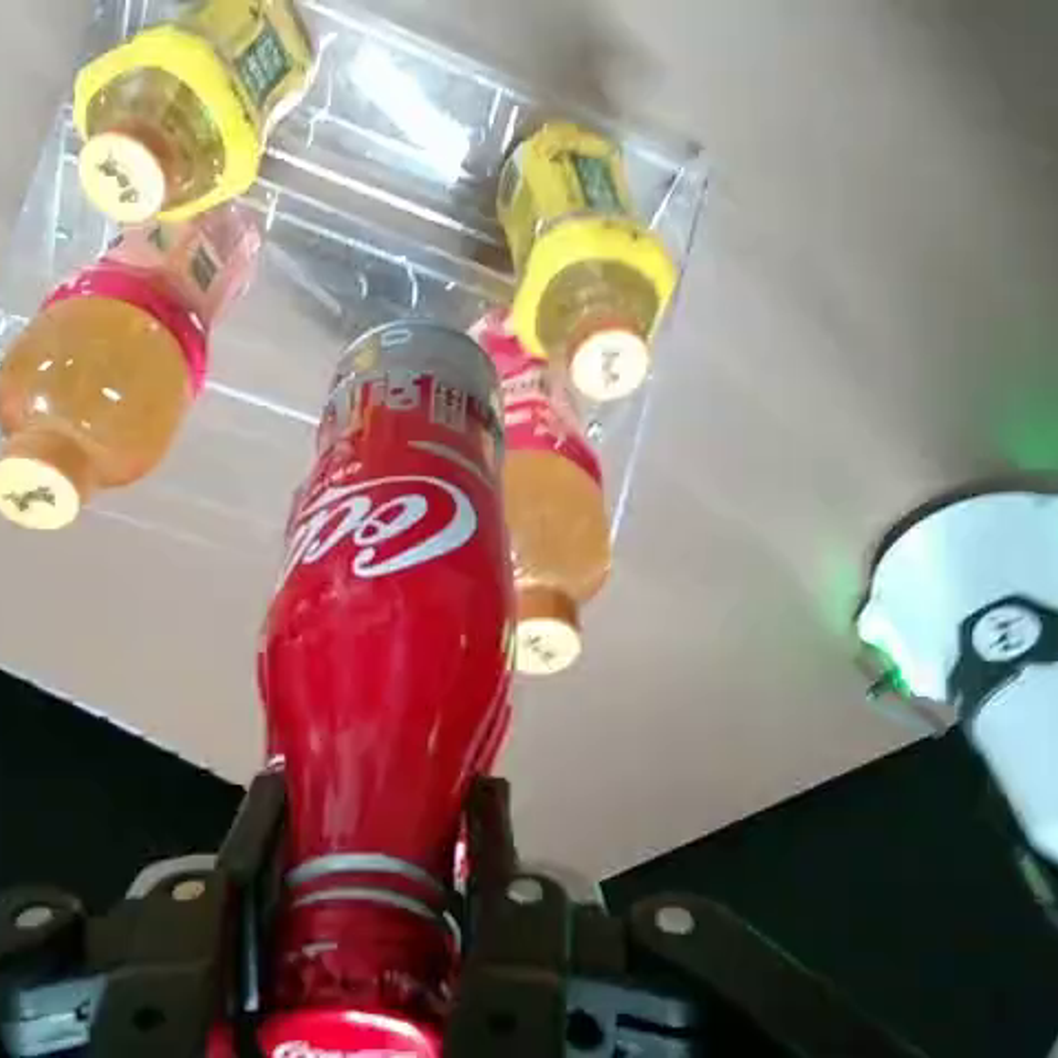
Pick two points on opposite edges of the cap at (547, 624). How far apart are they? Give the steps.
Real size ~ 3.1 cm
Edge pixels: (547, 589), (547, 673)
Apparent size = 673 - 589 = 84 px
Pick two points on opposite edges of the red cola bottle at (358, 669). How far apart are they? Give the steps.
Real size ~ 4.4 cm
Edge pixels: (262, 662), (508, 680)
Apparent size = sqrt((508 - 262)**2 + (680 - 662)**2) = 247 px
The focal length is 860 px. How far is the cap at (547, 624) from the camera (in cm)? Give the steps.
Depth = focal length * real size / apparent size = 860 * 3.1 / 84 = 31.7 cm
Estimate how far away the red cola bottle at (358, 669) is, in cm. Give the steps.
Depth = focal length * real size / apparent size = 860 * 4.4 / 247 = 15.3 cm
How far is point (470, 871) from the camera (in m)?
0.117
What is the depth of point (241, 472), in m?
0.631
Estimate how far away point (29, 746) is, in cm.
78.5
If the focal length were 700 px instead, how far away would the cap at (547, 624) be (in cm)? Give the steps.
Depth = focal length * real size / apparent size = 700 * 3.1 / 84 = 25.8 cm
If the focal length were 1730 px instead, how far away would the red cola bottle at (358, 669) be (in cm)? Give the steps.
Depth = focal length * real size / apparent size = 1730 * 4.4 / 247 = 30.8 cm
